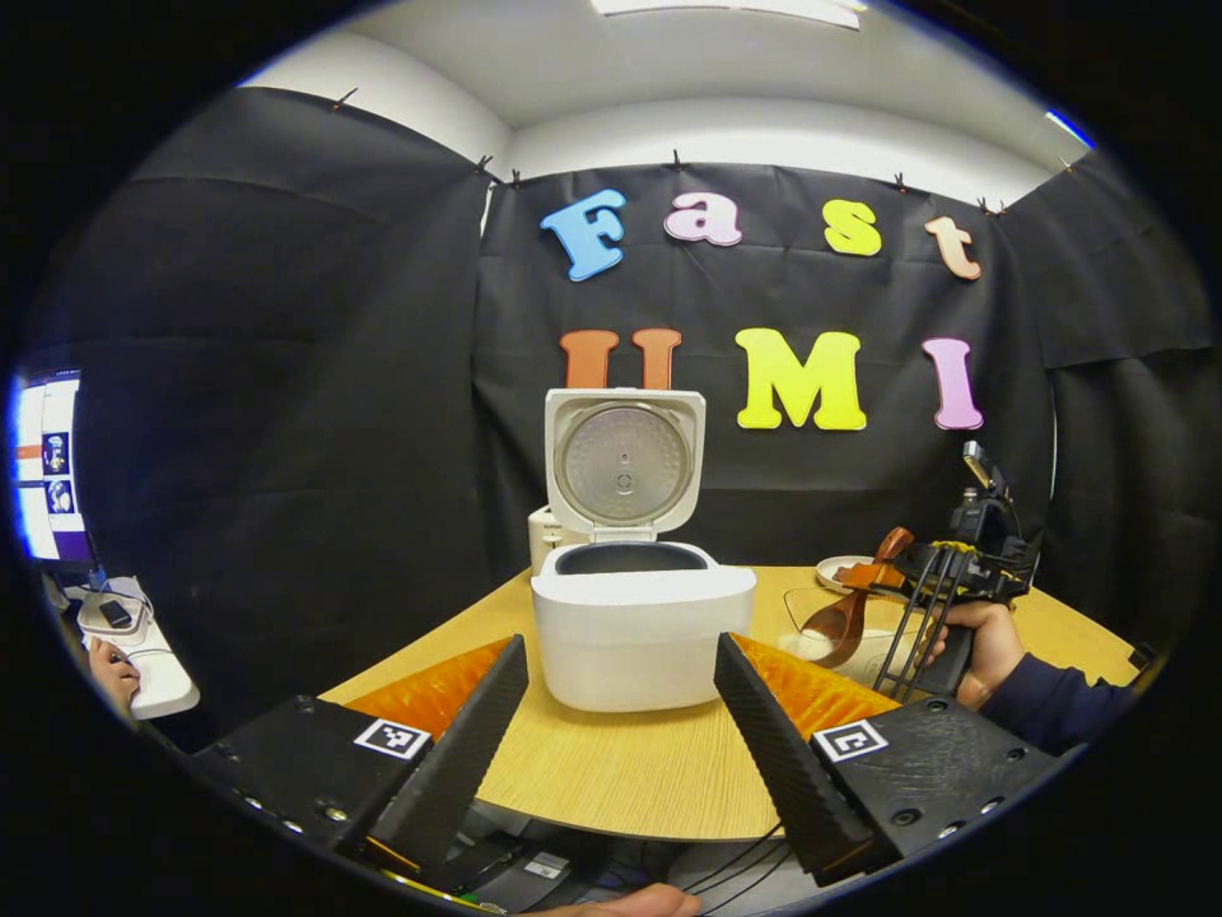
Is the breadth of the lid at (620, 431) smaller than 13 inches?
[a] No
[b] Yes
b

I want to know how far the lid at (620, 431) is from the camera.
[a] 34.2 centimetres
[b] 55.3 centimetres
b

